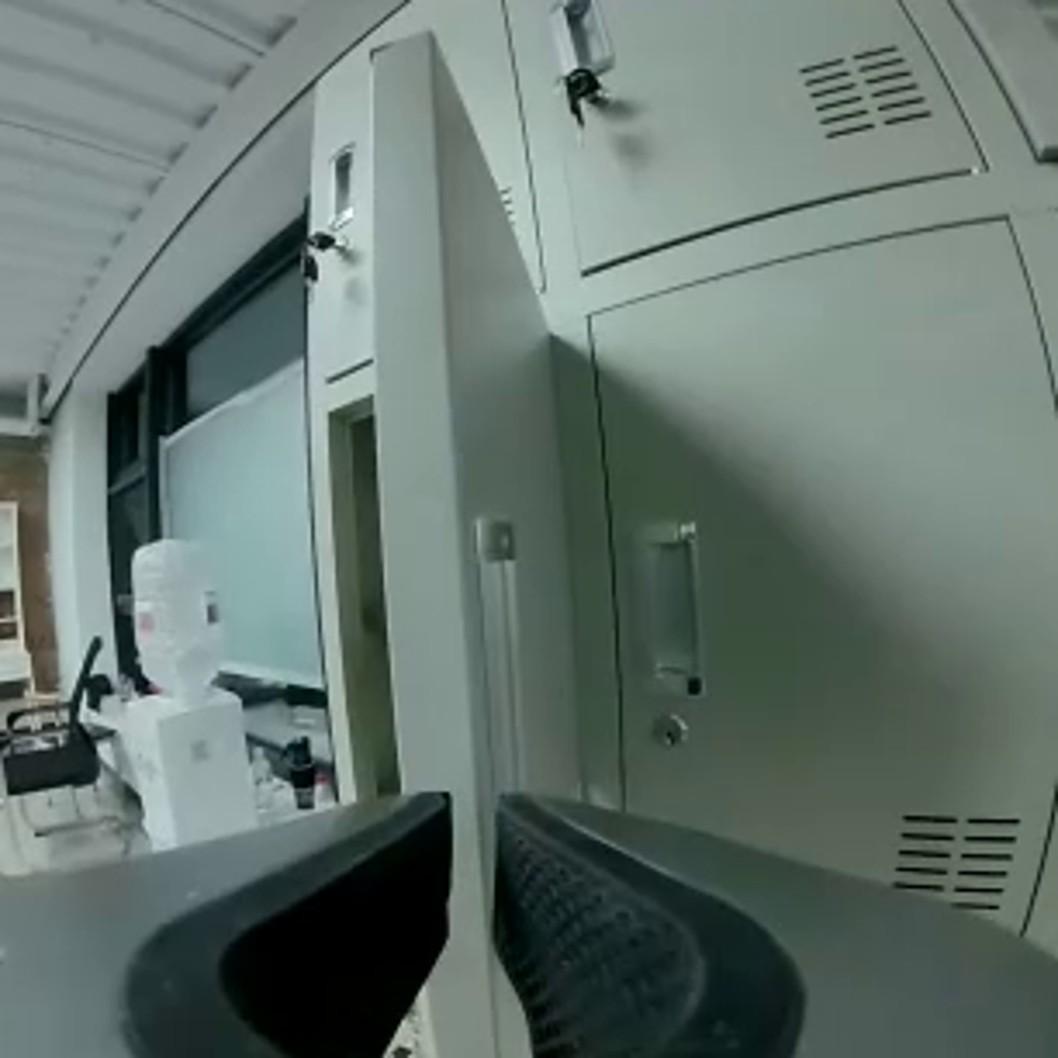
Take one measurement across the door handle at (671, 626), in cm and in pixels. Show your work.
True size ≈ 10.6 cm
Edges: (668, 523), (673, 692)
Size in pixels = √((673 - 668)² + (692 - 523)²) = 169 px
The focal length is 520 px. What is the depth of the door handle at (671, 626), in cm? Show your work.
Distance = focal length × true size / size in pixels = 520 × 10.6 / 169 = 32.6 cm
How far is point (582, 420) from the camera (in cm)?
34.2
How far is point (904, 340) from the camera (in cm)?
22.1
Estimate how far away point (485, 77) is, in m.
0.378
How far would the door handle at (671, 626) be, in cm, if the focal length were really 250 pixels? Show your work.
Distance = focal length × true size / size in pixels = 250 × 10.6 / 169 = 15.7 cm
